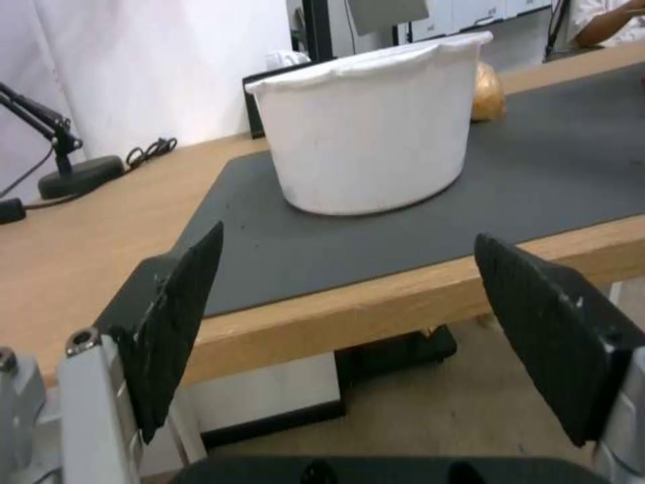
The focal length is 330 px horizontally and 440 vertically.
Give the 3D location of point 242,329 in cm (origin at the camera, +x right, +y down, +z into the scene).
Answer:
(-5.3, 4.3, 21.8)

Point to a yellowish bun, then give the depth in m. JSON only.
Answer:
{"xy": [487, 93], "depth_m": 0.446}

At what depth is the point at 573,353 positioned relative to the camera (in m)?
0.081

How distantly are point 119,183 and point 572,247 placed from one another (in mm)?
656

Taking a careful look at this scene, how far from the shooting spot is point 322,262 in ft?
0.833

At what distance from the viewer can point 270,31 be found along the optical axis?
751 millimetres

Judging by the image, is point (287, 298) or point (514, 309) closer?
point (514, 309)

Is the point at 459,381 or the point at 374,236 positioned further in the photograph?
the point at 459,381

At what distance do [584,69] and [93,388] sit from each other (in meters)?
0.845

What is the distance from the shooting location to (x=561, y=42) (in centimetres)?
183.4

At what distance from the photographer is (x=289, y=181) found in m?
0.299

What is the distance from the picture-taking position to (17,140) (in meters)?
0.760

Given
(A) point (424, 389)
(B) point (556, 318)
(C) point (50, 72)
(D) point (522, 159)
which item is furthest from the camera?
(A) point (424, 389)

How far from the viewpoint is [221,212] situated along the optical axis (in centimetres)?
37.0

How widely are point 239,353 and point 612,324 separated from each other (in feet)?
0.646

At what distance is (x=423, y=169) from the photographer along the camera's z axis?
0.282 m

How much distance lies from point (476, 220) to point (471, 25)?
114.73 inches

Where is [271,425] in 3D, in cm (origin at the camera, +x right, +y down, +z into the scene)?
(-17.4, 46.7, 112.0)
